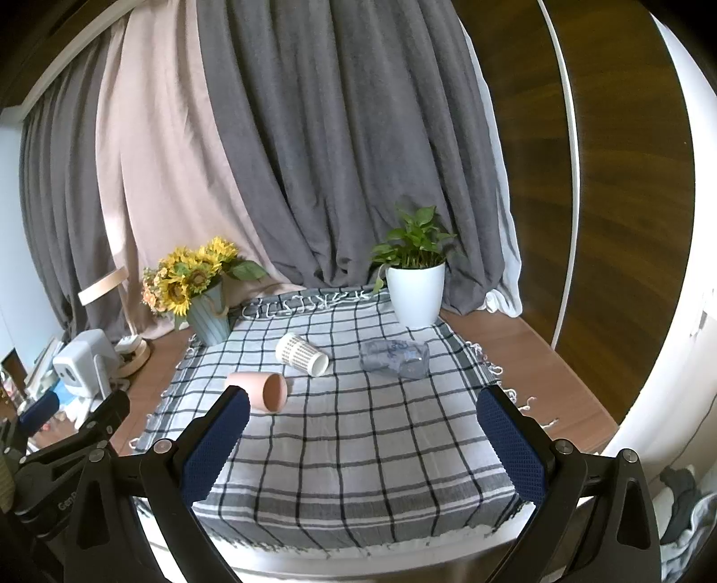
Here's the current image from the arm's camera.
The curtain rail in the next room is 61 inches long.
1. Of the spot at pixel <306, 472> and the spot at pixel <338, 330>, which lies nearer to the camera?
spot at pixel <306, 472>
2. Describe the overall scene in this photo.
A wooden surface by a curtained window is covered with a fringed checked cloth. Three cup-like containers lie on their sides on the cloth, with a vase of yellow flowers and a potted green plant behind them. Two dark gripper fingers reach in from the bottom of the view.
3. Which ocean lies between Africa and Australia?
The Indian Ocean lies between Africa and Australia.
4. Which is farther away in this picture, the spot at pixel <359, 318> or the pink cup at <260, 390>?
spot at pixel <359, 318>
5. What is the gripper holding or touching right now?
Nothing; it is open and empty
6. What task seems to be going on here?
Probably picking up or standing up the tipped-over cups
7. So how far away from us is the spot at pixel <362, 219> in this picture in millimetres? Digits only.
675
8. How far into the scene is the white cup at <301, 354>, counting from the camera in millimetres? Digits only.
523
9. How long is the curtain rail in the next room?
61 inches
